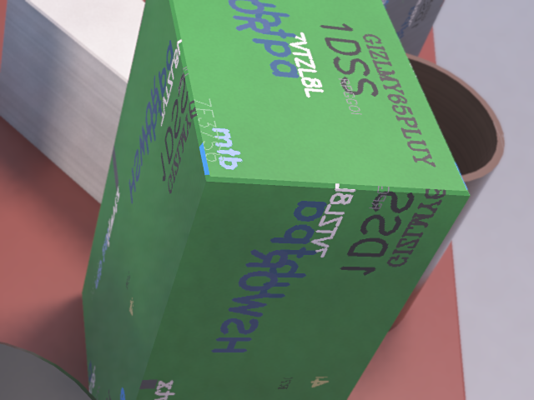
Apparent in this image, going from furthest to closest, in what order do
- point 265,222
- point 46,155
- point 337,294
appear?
point 46,155, point 337,294, point 265,222

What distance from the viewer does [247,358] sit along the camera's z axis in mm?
260

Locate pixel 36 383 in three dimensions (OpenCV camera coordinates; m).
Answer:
(-0.055, 0.044, 0.227)

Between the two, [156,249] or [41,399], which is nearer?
[41,399]

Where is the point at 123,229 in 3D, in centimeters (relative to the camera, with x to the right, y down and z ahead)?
(-4.5, 0.9, 29.4)

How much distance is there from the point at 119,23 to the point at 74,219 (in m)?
0.084

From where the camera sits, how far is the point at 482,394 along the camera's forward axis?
4.786 feet

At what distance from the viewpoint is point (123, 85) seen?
0.365m

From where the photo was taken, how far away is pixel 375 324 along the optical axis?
0.851 feet

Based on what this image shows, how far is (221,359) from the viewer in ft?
0.845

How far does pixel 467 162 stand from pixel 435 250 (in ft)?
0.493

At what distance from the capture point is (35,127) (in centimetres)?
41.6

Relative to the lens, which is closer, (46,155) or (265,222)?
(265,222)

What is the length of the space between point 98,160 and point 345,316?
17.7 cm

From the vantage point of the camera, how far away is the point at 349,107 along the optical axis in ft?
0.773

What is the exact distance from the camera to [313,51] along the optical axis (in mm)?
248

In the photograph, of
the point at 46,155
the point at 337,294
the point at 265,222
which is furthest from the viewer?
the point at 46,155

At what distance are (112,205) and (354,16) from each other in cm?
10.6

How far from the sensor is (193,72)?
0.749ft

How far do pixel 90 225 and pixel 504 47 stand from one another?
6.378ft

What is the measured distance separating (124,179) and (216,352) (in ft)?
0.232

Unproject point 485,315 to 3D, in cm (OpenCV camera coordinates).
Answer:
(36.5, 19.3, 157.9)
